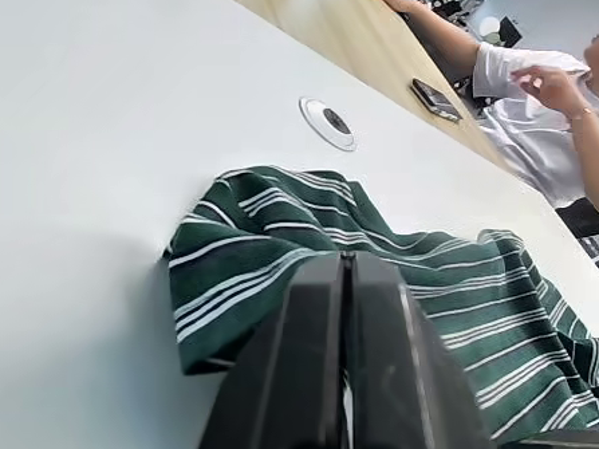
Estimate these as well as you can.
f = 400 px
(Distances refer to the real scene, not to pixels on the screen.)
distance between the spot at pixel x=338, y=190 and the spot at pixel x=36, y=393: 7 inches.
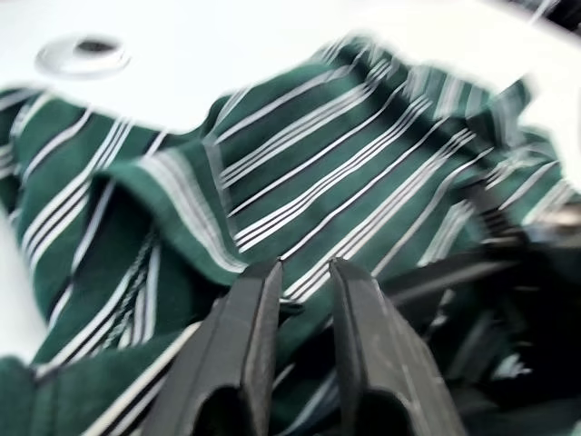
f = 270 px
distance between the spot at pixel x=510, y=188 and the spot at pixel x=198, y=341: 9 inches.
